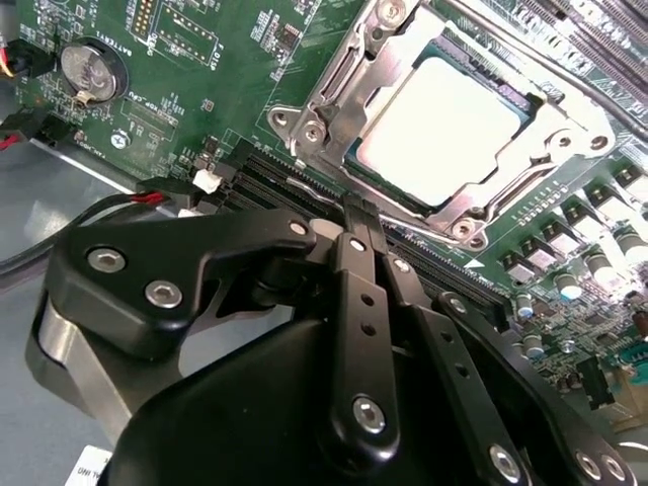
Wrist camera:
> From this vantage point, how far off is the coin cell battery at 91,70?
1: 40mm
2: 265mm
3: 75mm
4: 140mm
4
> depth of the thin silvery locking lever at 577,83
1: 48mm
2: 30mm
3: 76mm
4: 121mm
4
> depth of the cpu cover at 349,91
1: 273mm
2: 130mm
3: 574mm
2
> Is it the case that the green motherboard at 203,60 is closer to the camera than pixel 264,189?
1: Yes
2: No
1
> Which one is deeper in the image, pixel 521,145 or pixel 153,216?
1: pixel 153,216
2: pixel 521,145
1
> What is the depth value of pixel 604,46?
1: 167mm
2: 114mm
2
